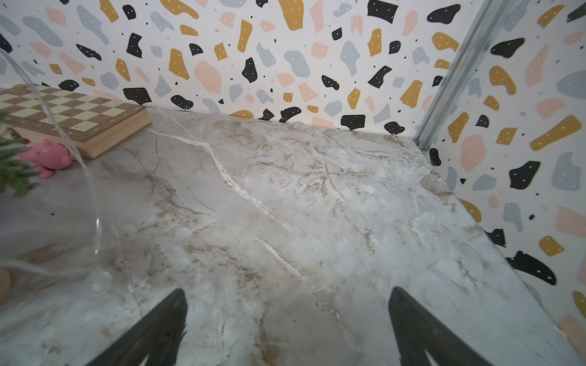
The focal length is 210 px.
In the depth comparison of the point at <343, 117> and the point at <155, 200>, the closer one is the point at <155, 200>.
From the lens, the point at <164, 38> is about 40.2 cm away.
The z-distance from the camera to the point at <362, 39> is 38.8 cm.
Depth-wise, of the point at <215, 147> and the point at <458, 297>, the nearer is the point at <458, 297>.
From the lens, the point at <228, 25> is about 38.5 cm away.
